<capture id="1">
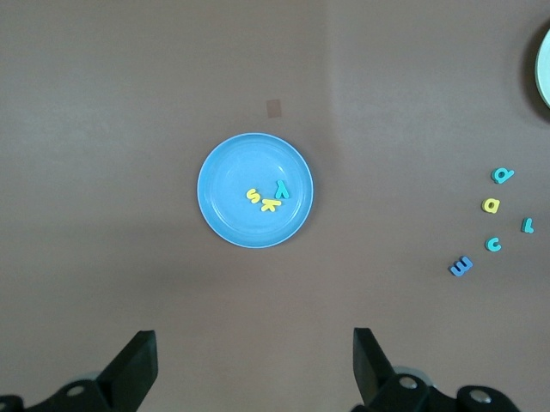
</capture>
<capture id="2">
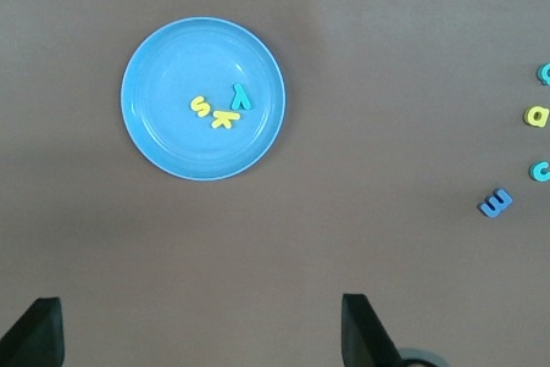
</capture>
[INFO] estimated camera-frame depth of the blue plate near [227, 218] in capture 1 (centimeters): 59.2
